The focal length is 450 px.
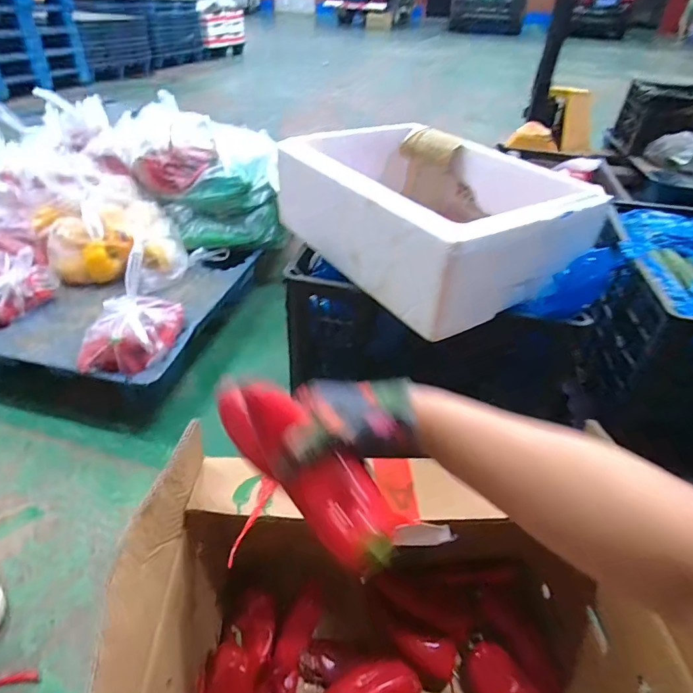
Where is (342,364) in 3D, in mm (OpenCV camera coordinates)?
(-8, 32, 806)

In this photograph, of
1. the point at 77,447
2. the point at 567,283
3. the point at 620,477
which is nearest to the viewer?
the point at 620,477

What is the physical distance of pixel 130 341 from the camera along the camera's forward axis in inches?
36.33

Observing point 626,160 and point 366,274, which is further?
point 626,160

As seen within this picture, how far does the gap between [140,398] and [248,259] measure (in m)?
0.493

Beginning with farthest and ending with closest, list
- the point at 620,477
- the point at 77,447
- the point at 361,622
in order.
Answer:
the point at 77,447, the point at 361,622, the point at 620,477

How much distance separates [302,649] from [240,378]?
2.078ft

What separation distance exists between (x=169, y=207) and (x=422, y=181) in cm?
75.5

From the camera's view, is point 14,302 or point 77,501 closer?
point 77,501

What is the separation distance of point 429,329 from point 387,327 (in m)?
0.206

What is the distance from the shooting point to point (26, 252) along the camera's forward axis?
1.051m

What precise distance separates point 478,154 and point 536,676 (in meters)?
0.807

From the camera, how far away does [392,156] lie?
0.874 meters

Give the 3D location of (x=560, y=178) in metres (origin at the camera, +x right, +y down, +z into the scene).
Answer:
(0.316, -0.248, 0.665)

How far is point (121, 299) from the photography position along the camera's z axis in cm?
97.4

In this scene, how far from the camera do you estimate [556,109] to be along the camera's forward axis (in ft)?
7.774

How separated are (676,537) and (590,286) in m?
0.438

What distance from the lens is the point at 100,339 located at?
0.902 m

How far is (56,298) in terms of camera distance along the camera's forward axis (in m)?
1.126

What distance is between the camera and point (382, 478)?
1.860 ft

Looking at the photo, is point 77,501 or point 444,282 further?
point 77,501

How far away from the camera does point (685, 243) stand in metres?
0.906

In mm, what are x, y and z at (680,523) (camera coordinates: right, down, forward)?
(175, 93, 240)
